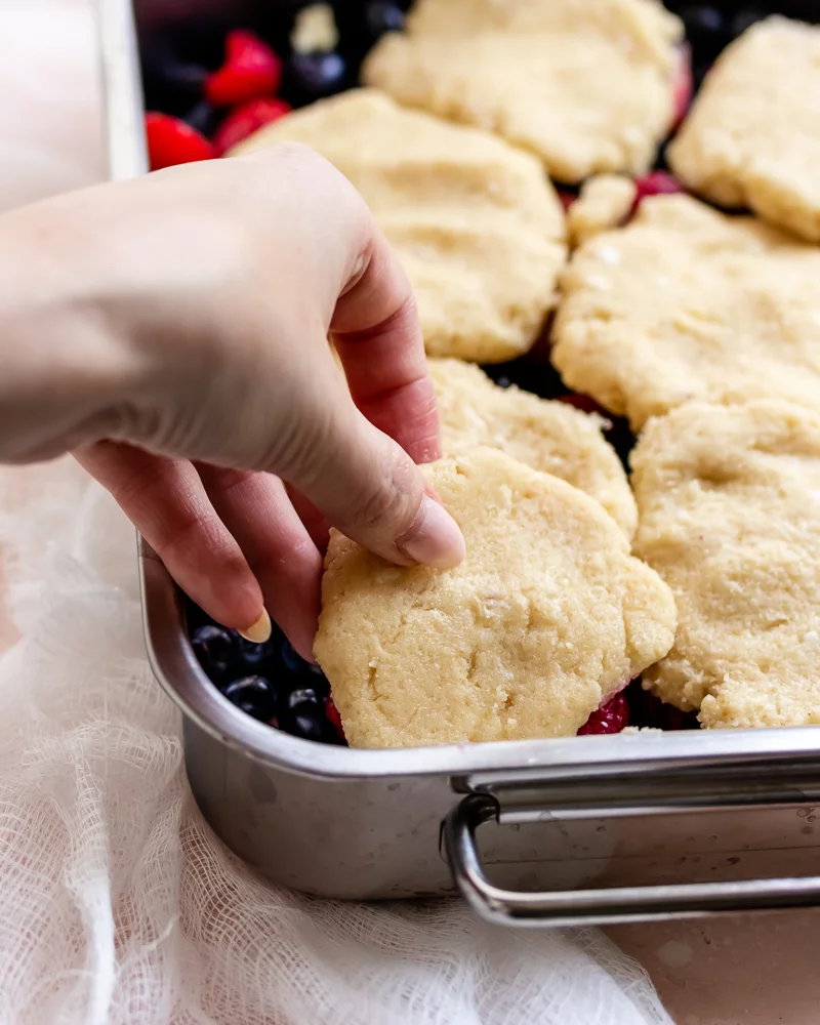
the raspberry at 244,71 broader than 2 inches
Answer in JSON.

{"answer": false}

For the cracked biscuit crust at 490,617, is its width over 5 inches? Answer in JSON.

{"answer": false}

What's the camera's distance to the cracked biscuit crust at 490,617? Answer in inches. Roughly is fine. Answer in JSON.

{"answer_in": 11}

